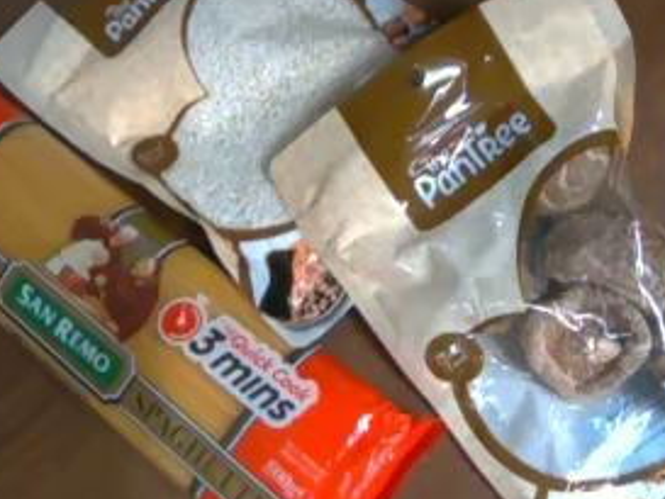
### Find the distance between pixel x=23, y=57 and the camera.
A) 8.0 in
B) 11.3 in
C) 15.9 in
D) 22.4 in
C

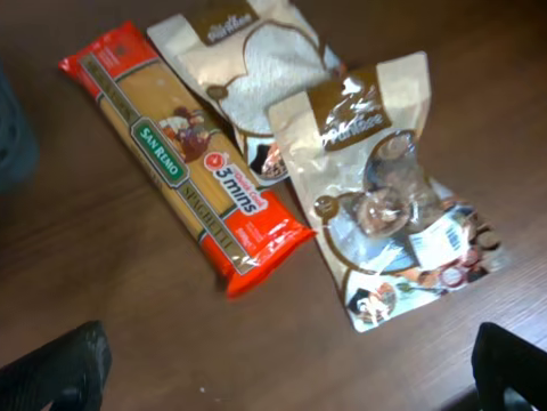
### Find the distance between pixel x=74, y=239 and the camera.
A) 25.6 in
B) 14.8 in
B

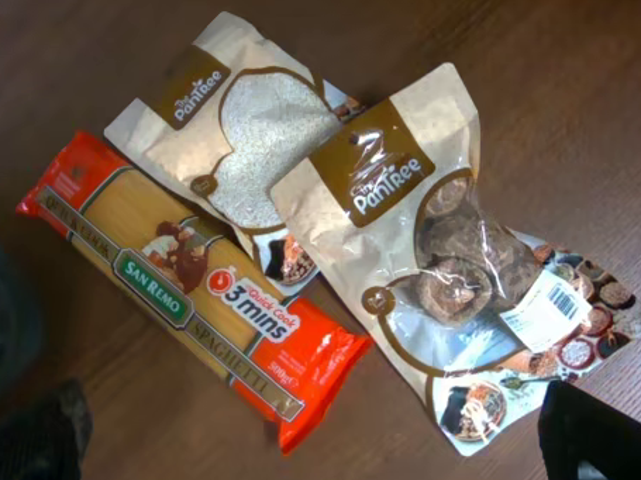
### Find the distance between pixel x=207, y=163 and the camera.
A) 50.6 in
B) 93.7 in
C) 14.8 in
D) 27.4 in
C

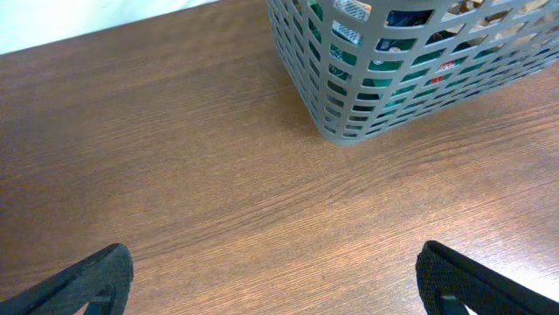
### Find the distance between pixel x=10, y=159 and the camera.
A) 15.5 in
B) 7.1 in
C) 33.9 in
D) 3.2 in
A

